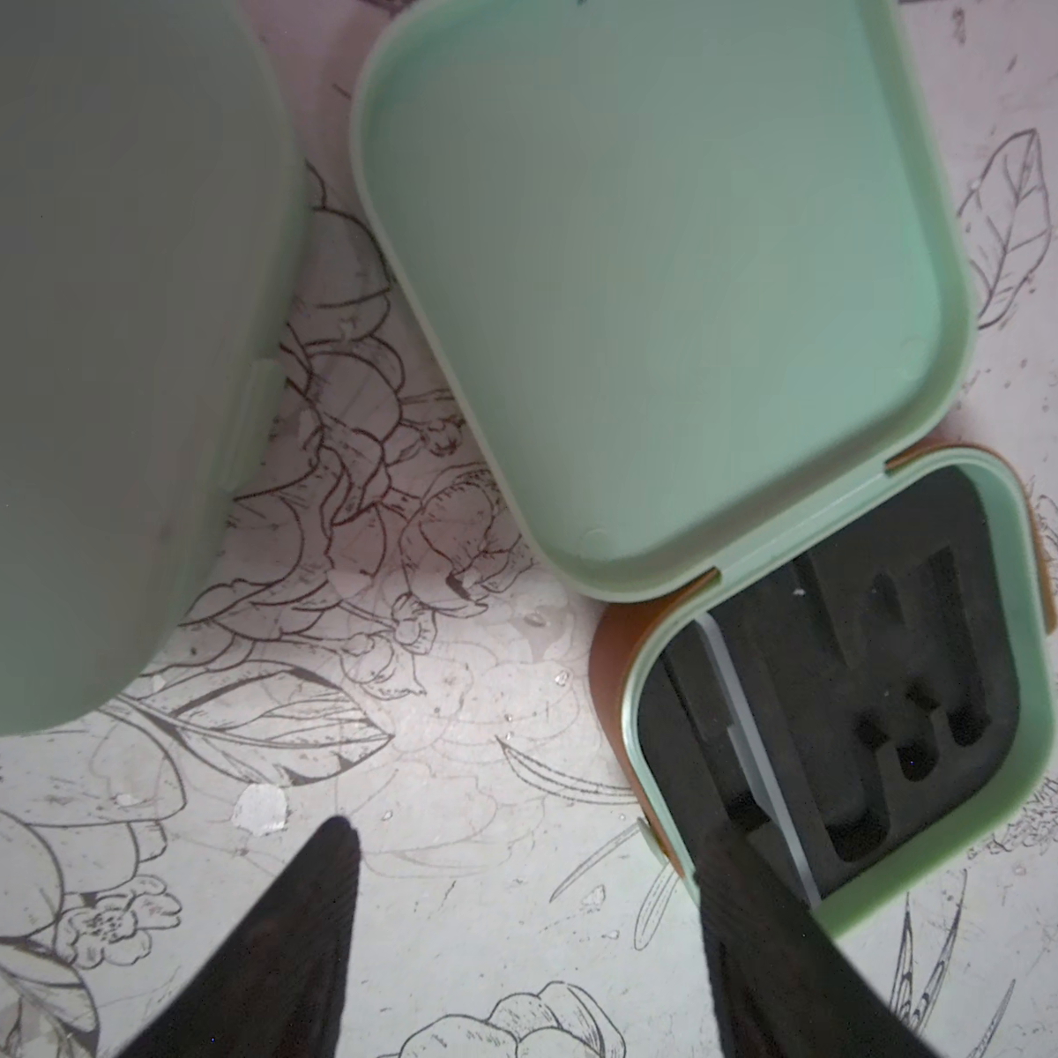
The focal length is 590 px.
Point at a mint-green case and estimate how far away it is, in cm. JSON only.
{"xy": [652, 182], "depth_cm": 11.7}
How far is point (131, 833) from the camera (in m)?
0.124
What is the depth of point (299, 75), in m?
0.100
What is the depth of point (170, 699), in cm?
12.0
